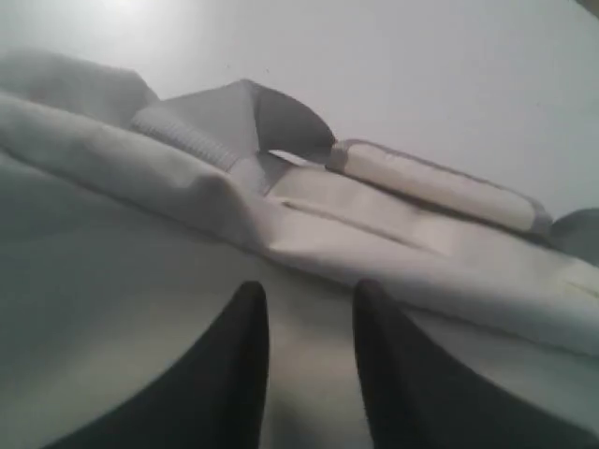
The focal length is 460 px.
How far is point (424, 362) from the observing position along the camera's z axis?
3.09 inches

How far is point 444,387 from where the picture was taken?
0.070 meters

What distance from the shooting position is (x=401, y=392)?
0.233 ft

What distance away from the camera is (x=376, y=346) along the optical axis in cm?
9.2

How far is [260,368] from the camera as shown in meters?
0.106

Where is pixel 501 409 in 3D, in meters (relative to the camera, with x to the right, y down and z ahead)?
(0.028, 0.028, 0.064)

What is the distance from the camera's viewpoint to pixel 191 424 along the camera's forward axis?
6.3 cm

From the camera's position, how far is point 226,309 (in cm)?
10.2

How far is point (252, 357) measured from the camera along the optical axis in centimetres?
9.5

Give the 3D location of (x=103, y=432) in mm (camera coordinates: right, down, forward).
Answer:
(-26, 30, 61)

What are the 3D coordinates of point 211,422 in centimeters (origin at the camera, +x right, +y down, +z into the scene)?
(-1.2, 3.0, 6.3)

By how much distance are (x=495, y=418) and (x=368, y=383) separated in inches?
1.78

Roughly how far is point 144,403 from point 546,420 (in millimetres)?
56

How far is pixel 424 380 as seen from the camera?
0.239 ft
